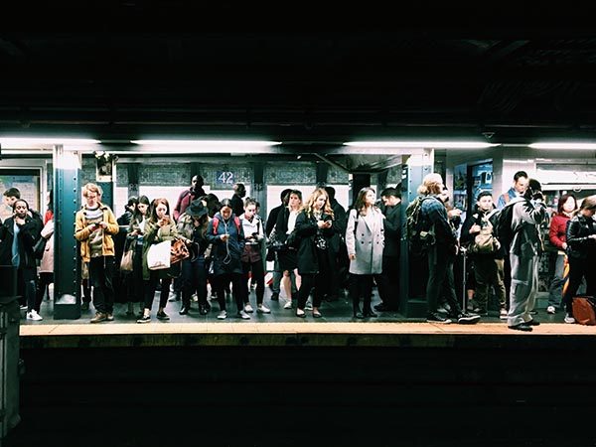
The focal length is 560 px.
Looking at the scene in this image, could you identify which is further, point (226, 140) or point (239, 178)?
point (239, 178)

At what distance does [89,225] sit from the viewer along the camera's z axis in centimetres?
749

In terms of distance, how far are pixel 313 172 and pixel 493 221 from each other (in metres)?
6.53

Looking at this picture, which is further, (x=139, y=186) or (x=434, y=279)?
(x=139, y=186)

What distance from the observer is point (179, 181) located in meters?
13.5

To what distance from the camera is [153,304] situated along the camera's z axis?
917cm

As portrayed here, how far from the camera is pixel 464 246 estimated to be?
8.31m

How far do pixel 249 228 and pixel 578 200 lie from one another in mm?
5735

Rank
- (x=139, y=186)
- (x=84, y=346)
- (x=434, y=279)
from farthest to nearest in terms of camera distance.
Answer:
(x=139, y=186) > (x=434, y=279) > (x=84, y=346)

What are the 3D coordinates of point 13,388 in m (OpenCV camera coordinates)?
(-2.07, 1.20, 4.07)

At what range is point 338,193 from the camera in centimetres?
1394

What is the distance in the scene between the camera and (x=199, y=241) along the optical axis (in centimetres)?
819

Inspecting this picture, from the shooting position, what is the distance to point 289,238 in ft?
26.2

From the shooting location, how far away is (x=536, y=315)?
27.6 ft

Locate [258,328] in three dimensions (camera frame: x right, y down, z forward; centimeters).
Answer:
(-49, 131, 696)

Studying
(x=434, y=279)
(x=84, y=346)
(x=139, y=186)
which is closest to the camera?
(x=84, y=346)

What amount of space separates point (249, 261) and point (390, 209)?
7.75ft

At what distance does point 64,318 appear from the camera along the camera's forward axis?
25.9 ft

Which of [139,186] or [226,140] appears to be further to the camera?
[139,186]

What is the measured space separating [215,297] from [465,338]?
15.5 feet

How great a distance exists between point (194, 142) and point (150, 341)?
113 inches

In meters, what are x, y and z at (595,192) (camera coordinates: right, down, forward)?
(5.16, -0.54, 9.70)

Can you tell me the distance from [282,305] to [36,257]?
150 inches
